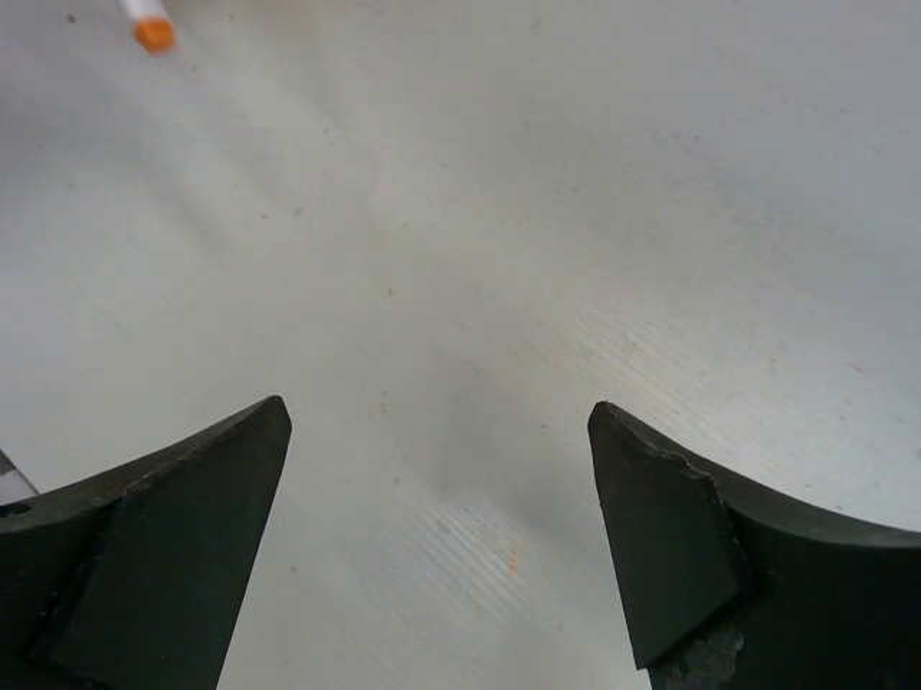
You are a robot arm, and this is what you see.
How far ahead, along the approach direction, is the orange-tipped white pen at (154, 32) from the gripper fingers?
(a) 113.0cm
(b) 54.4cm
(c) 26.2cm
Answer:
(c)
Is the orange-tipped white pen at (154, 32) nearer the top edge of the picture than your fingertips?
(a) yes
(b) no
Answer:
(a)
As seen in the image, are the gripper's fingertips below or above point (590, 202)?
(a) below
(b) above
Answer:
(a)
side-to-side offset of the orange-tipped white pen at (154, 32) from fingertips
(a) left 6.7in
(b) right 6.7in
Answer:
(a)
